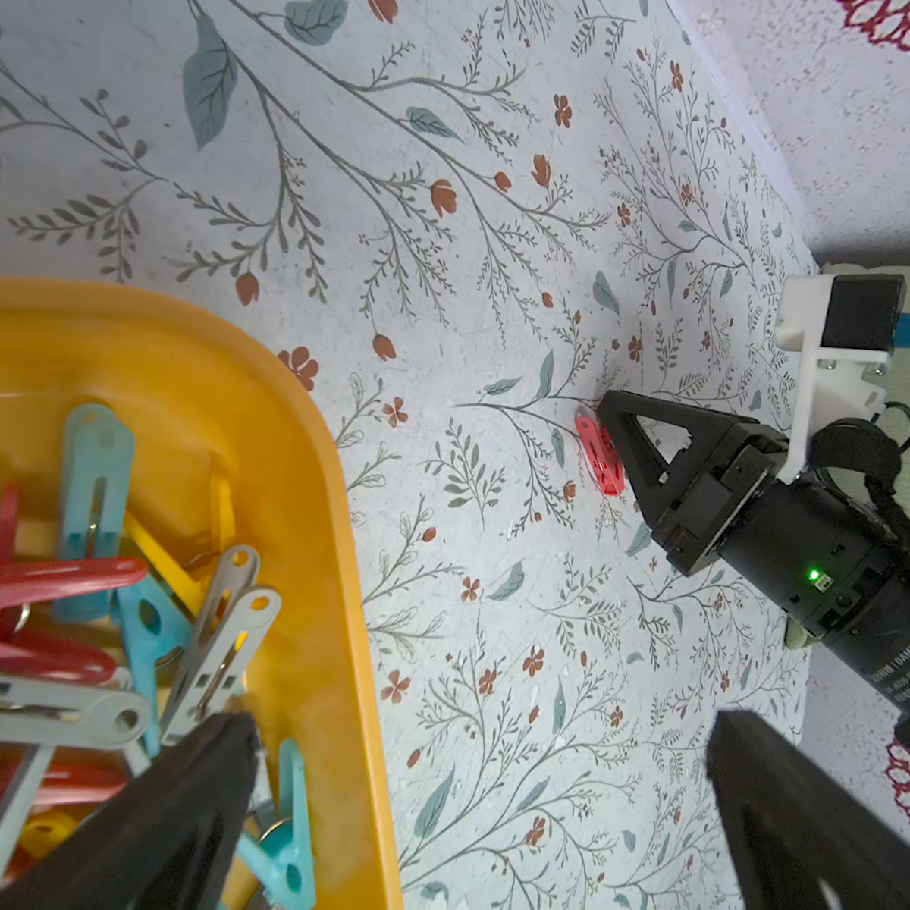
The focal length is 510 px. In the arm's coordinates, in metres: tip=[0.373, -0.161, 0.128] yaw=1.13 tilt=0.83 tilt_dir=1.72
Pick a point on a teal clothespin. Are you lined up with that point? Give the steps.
Teal clothespin: pixel (280, 858)
Where the gripper would land, going straight down: (337, 634)
Error right in the picture ~ -0.005 m
Error up in the picture ~ -0.079 m
Picture right, in the arm's axes = (cos(yaw), sin(yaw)) = (cos(1.13), sin(1.13)) = (0.427, 0.904)
Picture up, in the arm's axes = (-sin(yaw), cos(yaw)) = (-0.904, 0.427)
Move = error right * picture right + error up * picture up = -0.005 * (0.427, 0.904) + (-0.079) * (-0.904, 0.427) = (0.069, -0.038) m
Goal = tip + move = (0.373, -0.161) + (0.069, -0.038) = (0.442, -0.199) m
Length of the move = sqrt(0.069**2 + (-0.038)**2) = 0.079 m
Lined up (within 0.02 m)? 0.079 >= 0.02, so no
